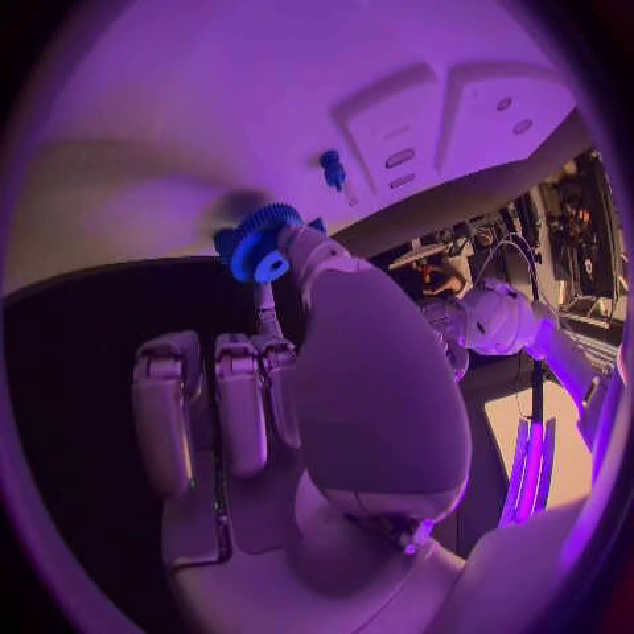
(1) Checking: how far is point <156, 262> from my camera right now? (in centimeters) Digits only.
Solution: 12.6
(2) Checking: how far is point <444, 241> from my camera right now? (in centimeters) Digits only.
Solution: 120.0
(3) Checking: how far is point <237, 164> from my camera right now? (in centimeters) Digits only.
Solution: 8.1
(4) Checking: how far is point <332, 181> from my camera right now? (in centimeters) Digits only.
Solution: 10.3
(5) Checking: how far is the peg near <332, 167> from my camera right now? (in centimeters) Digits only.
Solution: 9.9
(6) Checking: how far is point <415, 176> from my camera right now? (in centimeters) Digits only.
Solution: 13.5
